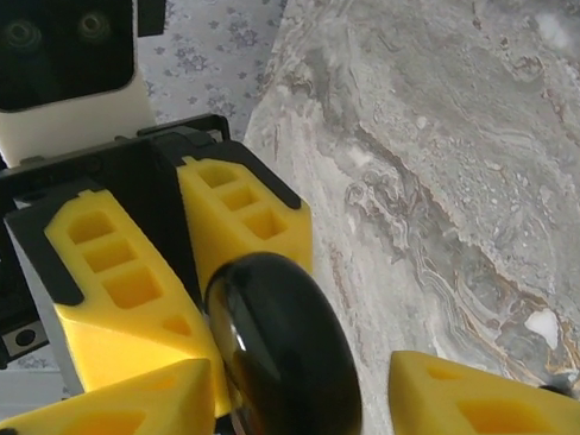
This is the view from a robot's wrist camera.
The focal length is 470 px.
Give me the depth of pixel column 26, row 161. Report lengths in meters. Just the number.
0.14
Give me the depth of pixel column 380, row 333. Report lengths in meters. Just the number.
0.38
Give me the depth of pixel column 205, row 70. Report lengths in meters. Just the number.
0.68
